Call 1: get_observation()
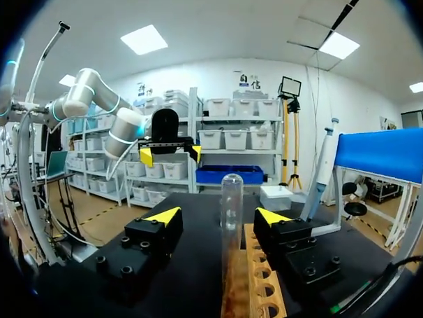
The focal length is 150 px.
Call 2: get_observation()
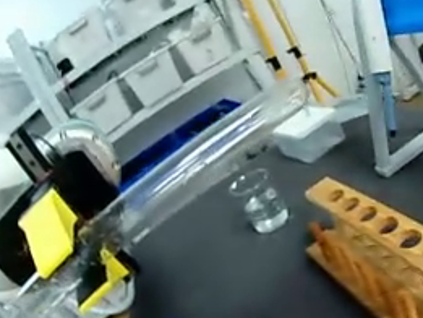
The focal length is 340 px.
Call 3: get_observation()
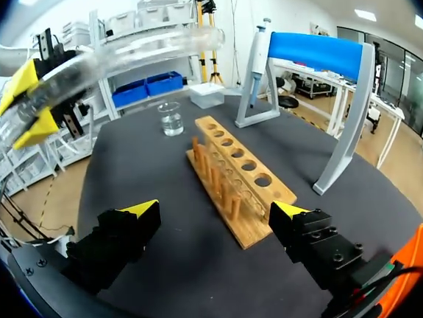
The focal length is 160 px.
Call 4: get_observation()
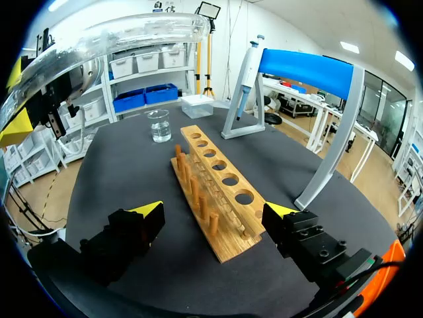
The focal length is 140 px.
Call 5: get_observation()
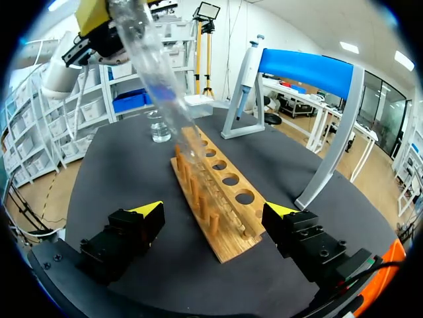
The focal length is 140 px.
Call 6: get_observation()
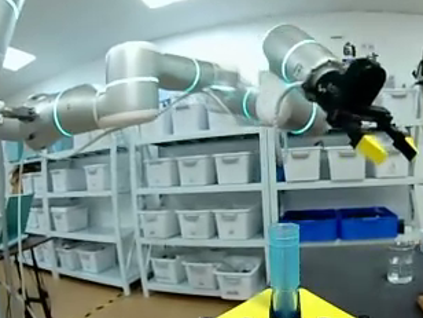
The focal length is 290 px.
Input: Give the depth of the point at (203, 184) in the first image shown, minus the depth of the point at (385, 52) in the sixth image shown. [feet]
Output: -1.2 ft
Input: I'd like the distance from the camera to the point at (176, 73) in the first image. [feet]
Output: 7.9 ft
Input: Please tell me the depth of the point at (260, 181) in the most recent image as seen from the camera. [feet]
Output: 7.4 ft
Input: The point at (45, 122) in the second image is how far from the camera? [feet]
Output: 6.9 ft
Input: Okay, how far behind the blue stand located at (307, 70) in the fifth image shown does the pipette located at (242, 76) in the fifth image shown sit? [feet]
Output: 0.4 ft
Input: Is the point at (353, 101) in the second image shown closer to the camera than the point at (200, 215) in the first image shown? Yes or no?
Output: No
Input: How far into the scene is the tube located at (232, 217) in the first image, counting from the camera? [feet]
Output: 0.4 ft
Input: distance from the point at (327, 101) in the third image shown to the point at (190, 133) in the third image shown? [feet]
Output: 11.2 ft
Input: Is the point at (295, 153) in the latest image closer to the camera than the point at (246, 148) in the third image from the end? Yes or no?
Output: No
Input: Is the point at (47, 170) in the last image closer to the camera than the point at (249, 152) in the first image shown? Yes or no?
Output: No
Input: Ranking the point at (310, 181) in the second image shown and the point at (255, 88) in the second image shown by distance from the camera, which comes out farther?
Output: The point at (255, 88) in the second image shown
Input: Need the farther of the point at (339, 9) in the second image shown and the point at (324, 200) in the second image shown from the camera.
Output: The point at (339, 9) in the second image shown
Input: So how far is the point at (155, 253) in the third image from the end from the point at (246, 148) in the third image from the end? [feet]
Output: 1.1 ft
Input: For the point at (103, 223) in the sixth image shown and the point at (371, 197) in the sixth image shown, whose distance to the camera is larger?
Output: The point at (103, 223) in the sixth image shown
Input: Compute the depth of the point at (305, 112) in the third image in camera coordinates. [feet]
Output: 7.1 ft
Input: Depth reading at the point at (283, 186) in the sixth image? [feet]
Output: 6.5 ft
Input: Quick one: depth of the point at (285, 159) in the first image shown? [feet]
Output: 5.3 ft
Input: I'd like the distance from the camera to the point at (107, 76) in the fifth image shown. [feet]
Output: 3.6 ft
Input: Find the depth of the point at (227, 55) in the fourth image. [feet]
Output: 6.7 ft
